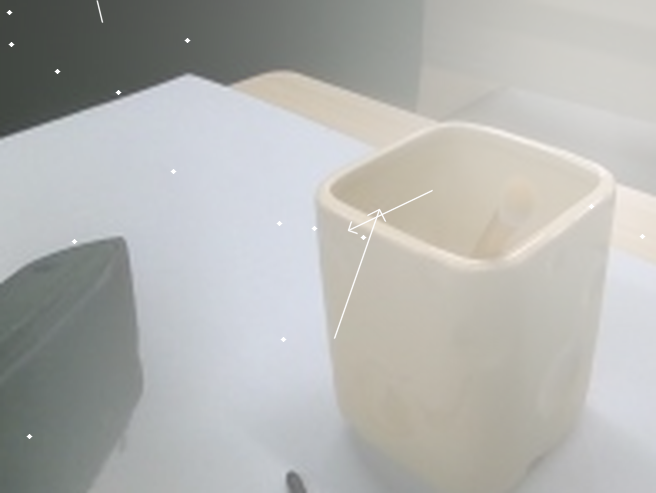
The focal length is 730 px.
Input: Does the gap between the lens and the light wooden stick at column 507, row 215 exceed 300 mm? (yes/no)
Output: No.
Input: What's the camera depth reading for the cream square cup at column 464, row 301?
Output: 206 mm.
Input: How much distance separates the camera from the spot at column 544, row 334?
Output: 226 mm.
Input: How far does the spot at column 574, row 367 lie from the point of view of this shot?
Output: 255 mm.
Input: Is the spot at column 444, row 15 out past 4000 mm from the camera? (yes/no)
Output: No.
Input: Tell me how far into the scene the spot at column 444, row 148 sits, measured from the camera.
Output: 278 mm.
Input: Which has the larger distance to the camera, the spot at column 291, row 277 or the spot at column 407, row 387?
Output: The spot at column 291, row 277.
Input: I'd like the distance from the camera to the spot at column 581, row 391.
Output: 270 mm.
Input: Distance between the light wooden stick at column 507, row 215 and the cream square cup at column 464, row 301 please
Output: 33 mm.
